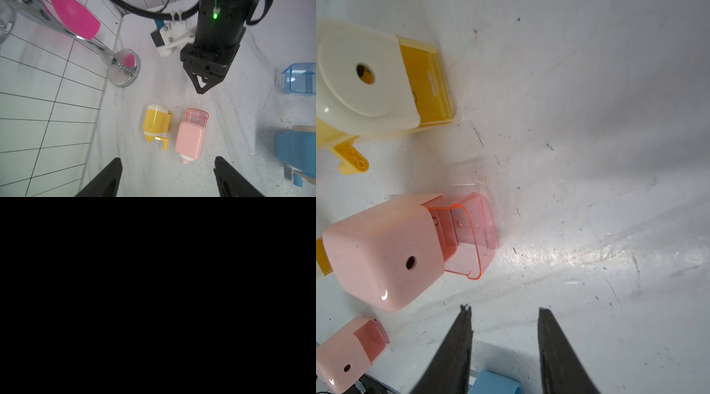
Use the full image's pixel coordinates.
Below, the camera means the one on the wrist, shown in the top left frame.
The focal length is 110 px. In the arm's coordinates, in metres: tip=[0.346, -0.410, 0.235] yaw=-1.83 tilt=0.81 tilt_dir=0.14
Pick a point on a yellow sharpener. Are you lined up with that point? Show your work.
Yellow sharpener: at (156, 122)
Spot straight below the gripper: (187, 143)
Gap right in the image ≈ -0.072 m
Gap up in the image ≈ 0.040 m
Image right, in the arm's axes = (cos(yaw), sin(yaw)) = (cos(-1.83), sin(-1.83)) = (-0.256, -0.967)
Image up, in the arm's axes = (-sin(yaw), cos(yaw)) = (0.967, -0.256)
Move = gap right × image right + gap up × image up = -0.072 × (-0.256, -0.967) + 0.040 × (0.967, -0.256) = (0.057, 0.059) m
Target = tip + move = (0.346, -0.410) + (0.057, 0.059) = (0.403, -0.351) m
Distance to move = √(0.057² + 0.059²) = 0.082 m
Lined up (within 0.02 m)? 0.082 ≥ 0.02, so no
